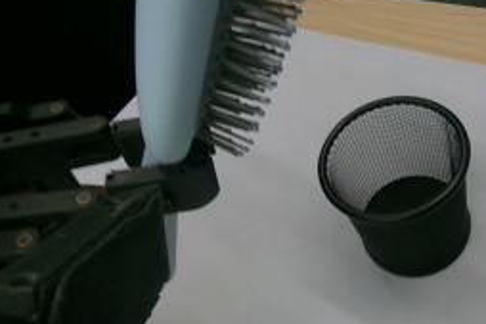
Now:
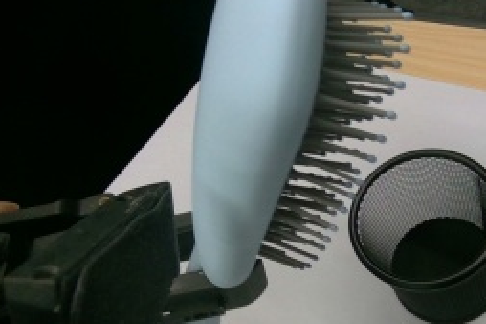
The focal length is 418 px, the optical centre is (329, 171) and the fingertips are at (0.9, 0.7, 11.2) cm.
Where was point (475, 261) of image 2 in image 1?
[438, 196]
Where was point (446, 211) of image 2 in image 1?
[417, 167]
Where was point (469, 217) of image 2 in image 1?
[439, 172]
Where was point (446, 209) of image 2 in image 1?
[417, 165]
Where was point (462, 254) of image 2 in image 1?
[426, 194]
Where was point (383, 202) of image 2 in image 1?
[355, 150]
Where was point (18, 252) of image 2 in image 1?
out of view
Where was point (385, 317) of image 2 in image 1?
[350, 267]
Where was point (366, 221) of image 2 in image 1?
[336, 165]
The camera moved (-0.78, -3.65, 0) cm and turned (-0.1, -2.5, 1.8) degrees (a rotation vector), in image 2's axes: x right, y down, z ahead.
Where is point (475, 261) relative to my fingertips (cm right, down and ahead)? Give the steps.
Match in image 1: (438, 196)
Lens distortion: small
Corrected for the turn = (438, 196) rotated by (0.1, 2.5, -1.8) degrees = (458, 192)
Parallax in y = 192 - 261 = -69 px
Pixels from centre = 192 - 171 = 21 px
Depth = (focal length * move down - pixels from centre * move ahead) / parallax = (418 * (-3.65) - 21 * 0) / (-69) = (-1525.7 - 0) / (-69) = -1525.7 / (-69) = 22.1 cm
Right of the camera = (x - centre x) * depth / focal length = (475 - 329) * 22.1 / 418 = 7.7 cm
Down from the camera = (y - centre y) * depth / focal length = (261 - 171) * 22.1 / 418 = 4.8 cm
From the fingertips = (right, down, depth) - fingertips = (7.7, 4.8, 22.1) - (0.9, 0.7, 11.2) = (6.8, 4.1, 10.9) cm
Between the fingers? no
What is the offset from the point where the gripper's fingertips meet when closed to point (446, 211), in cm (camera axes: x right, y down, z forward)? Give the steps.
Match in image 1: (417, 167)
Lens distortion: small
Corrected for the turn = (417, 167) rotated by (0.1, 2.5, -1.8) degrees = (436, 163)
Parallax in y = 163 - 211 = -48 px
Pixels from centre = 163 - 171 = -8 px
Depth = (focal length * move down - pixels from centre * move ahead) / parallax = (418 * (-3.65) - (-8) * 0) / (-48) = (-1525.7 - 0) / (-48) = -1525.7 / (-48) = 31.8 cm
Right of the camera = (x - centre x) * depth / focal length = (446 - 329) * 31.8 / 418 = 8.9 cm
Down from the camera = (y - centre y) * depth / focal length = (211 - 171) * 31.8 / 418 = 3.0 cm
From the fingertips = (right, down, depth) - fingertips = (8.9, 3.0, 31.8) - (0.9, 0.7, 11.2) = (8.0, 2.3, 20.6) cm
Between the fingers? no
